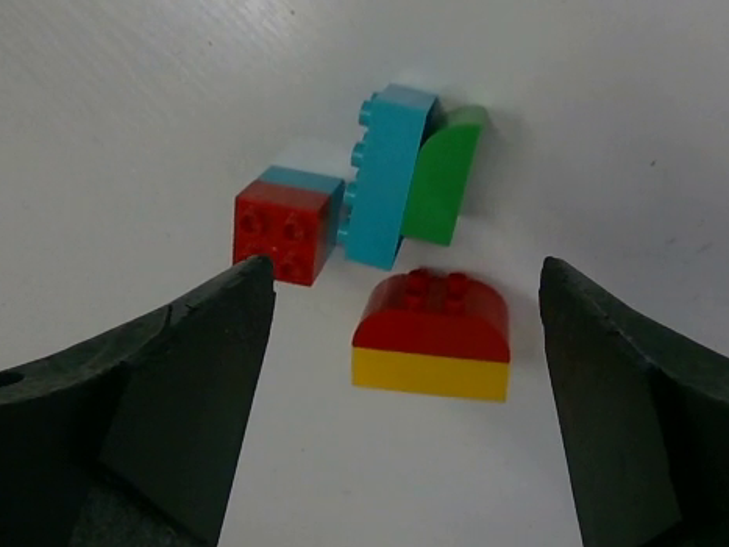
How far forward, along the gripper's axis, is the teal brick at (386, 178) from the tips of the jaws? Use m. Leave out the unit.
0.062

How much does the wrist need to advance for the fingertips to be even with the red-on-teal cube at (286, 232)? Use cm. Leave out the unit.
5.1

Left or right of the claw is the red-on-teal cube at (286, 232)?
left

